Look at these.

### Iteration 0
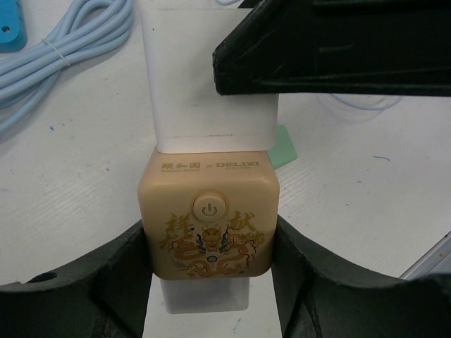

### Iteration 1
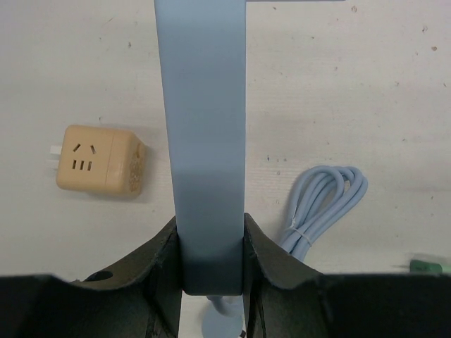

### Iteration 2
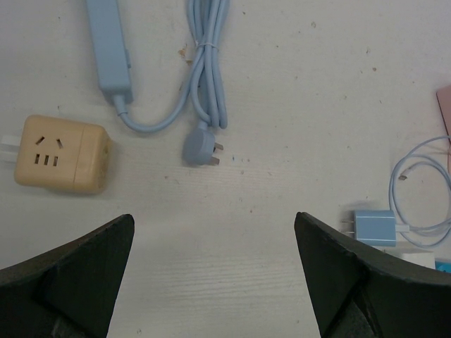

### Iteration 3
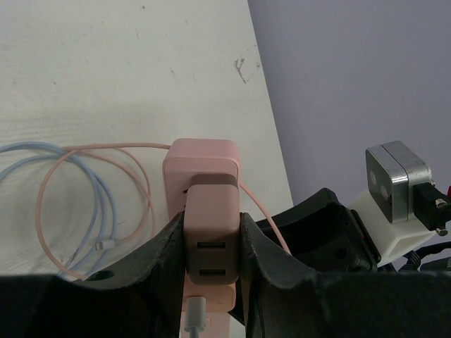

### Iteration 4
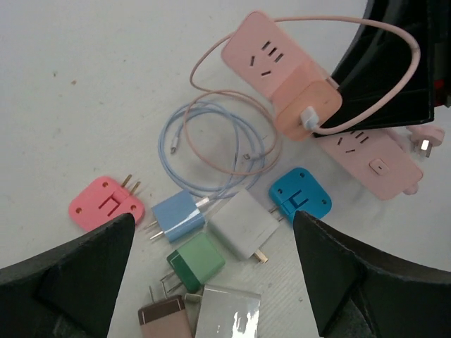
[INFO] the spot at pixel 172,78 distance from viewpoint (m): 0.371
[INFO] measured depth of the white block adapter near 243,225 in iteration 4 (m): 0.279
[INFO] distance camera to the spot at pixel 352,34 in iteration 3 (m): 0.520
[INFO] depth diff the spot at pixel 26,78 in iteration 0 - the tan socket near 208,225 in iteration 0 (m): 0.116
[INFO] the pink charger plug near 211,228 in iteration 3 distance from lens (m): 0.120
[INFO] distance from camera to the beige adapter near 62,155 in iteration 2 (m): 0.212
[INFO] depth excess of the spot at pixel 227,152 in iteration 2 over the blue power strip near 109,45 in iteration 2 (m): 0.063
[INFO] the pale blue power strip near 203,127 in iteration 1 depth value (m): 0.090
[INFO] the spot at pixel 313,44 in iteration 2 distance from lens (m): 0.359
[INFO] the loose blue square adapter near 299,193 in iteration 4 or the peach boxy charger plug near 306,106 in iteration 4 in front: peach boxy charger plug
